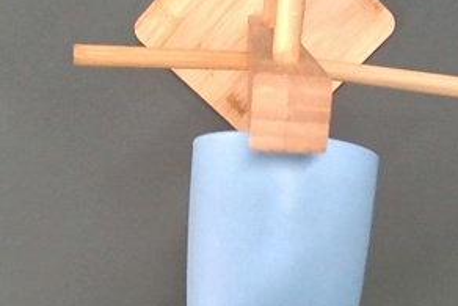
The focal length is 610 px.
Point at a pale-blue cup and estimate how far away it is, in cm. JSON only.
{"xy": [278, 220], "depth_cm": 21.3}
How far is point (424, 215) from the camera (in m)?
0.569
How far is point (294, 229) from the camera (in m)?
0.214
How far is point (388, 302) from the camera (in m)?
0.594
